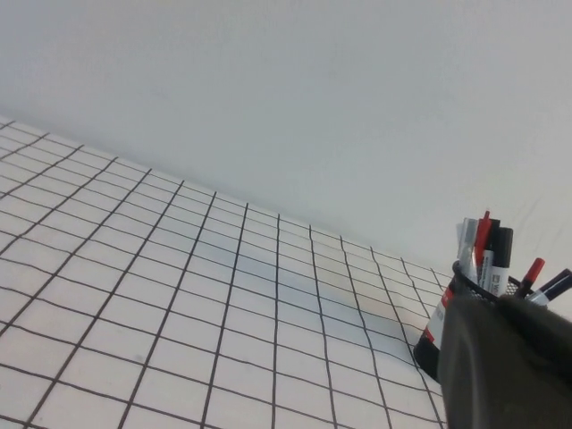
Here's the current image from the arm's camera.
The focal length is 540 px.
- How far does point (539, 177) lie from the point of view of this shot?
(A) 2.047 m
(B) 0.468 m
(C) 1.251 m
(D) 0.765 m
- (D) 0.765 m
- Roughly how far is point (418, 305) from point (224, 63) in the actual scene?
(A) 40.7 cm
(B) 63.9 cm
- (A) 40.7 cm
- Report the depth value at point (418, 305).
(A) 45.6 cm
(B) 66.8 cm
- (B) 66.8 cm
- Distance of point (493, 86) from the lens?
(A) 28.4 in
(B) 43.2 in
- (A) 28.4 in
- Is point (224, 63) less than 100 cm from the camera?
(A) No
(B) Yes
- (B) Yes
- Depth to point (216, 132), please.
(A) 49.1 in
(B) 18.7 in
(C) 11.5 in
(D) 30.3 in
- (D) 30.3 in
